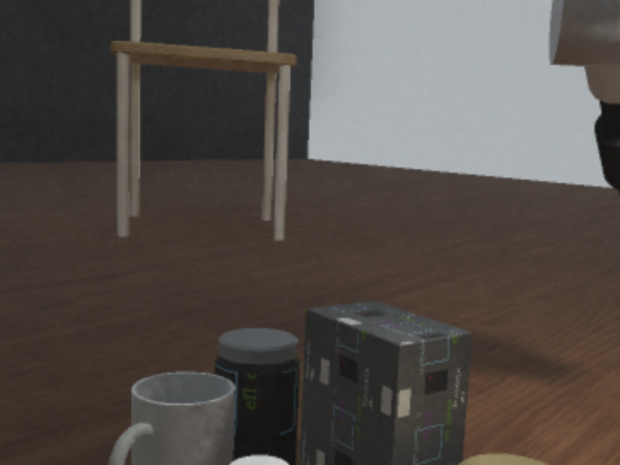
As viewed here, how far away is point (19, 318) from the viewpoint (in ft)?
3.975

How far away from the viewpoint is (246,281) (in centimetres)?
154.3

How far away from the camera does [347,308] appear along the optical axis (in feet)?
1.883

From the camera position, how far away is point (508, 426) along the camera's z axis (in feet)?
2.764

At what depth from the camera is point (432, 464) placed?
517 millimetres

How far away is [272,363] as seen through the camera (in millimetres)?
641

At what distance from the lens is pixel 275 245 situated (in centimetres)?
198.2

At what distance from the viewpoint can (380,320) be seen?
543 mm

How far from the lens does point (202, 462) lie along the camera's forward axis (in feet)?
1.913
